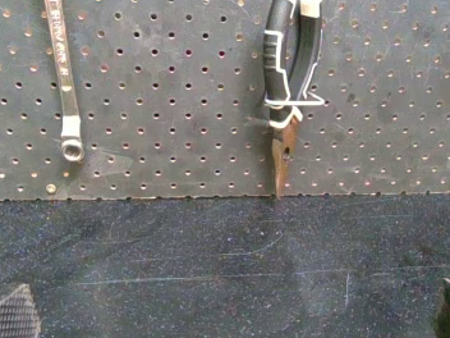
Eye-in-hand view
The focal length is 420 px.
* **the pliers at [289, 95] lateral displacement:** right: 3 cm
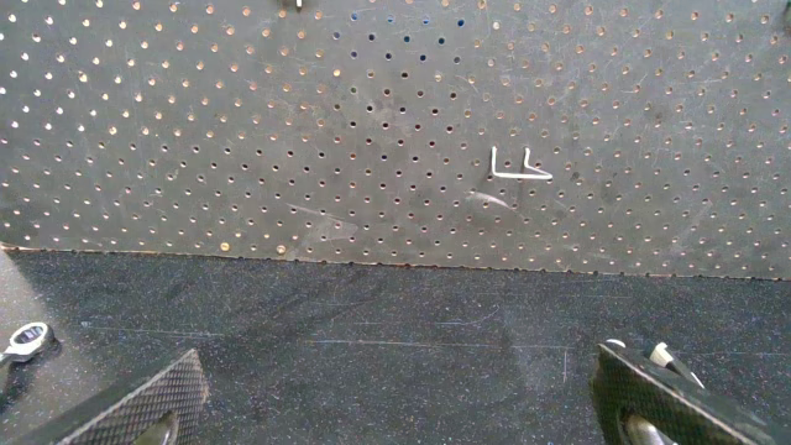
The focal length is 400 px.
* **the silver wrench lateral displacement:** left: 25 cm
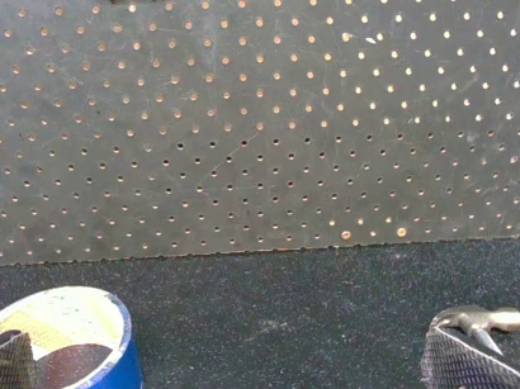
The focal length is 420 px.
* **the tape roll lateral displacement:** left: 11 cm
